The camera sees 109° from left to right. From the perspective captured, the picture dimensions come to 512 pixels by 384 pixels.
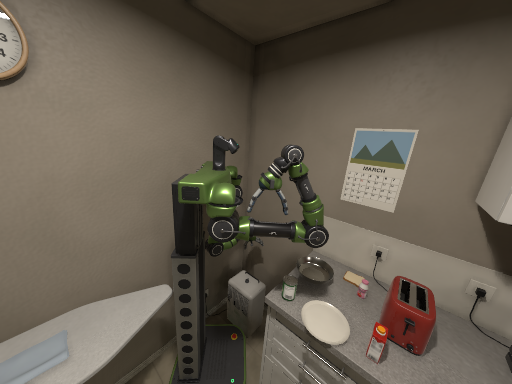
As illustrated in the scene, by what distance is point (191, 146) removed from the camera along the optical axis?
128.0 centimetres

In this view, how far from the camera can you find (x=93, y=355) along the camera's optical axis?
28.31 inches

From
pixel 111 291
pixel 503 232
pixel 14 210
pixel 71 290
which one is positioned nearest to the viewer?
pixel 14 210

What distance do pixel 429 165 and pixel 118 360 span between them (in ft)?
7.332

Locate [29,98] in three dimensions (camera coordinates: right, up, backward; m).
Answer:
(-0.881, 0.364, -0.720)

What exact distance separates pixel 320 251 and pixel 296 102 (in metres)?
1.128

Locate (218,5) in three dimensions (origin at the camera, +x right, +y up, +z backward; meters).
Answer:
(-0.215, 1.068, -1.060)

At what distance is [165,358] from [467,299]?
2.024 m

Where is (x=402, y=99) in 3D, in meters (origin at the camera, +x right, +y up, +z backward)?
(0.768, 0.485, -0.971)

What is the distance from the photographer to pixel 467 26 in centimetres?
79.6

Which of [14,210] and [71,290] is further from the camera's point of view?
[71,290]

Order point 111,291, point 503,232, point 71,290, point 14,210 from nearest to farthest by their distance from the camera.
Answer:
point 14,210 → point 503,232 → point 71,290 → point 111,291

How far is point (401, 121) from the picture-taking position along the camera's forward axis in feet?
3.245

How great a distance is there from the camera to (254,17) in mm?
1143

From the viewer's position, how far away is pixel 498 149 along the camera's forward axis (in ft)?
2.586

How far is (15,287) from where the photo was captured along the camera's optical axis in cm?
81.1

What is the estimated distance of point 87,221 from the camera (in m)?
0.946

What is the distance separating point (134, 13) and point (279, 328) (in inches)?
70.09

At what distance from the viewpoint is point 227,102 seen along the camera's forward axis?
1419mm

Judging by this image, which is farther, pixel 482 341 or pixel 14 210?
pixel 482 341

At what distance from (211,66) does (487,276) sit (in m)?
1.913

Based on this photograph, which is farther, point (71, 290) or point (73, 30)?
point (71, 290)

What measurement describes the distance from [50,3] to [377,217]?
1814 millimetres
